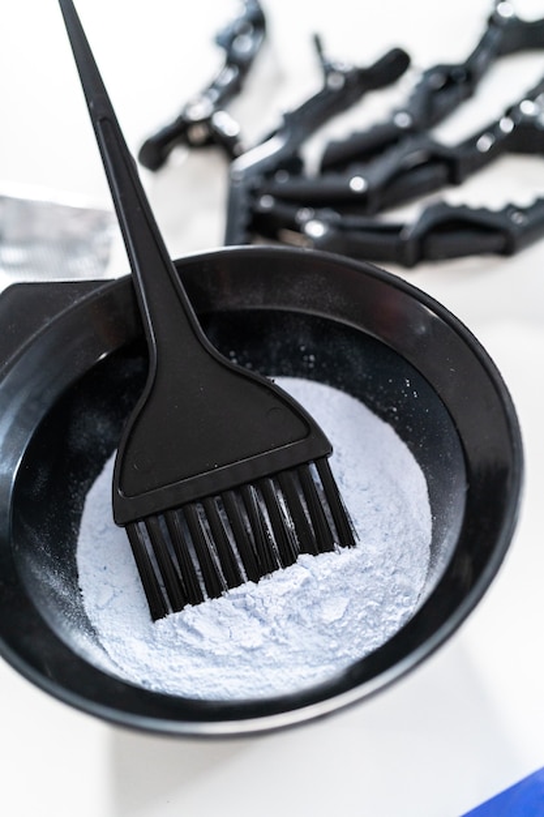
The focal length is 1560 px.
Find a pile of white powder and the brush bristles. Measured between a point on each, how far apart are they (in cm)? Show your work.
Pile of white powder: pixel (283, 601), depth: about 39.8 cm
Brush bristles: pixel (239, 537), depth: about 40.2 cm
Difference across the image: about 2.0 cm
Depth difference = 40.2 - 39.8 = 0.4 cm
Distance = sqrt(difference across the image^2 + depth difference^2) = sqrt(2.0^2 + 0.4^2) = 2.0 cm
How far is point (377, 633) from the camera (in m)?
0.382
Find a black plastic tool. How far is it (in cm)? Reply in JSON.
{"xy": [300, 131], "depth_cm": 55.4}
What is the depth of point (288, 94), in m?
0.590
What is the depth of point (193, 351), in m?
0.413
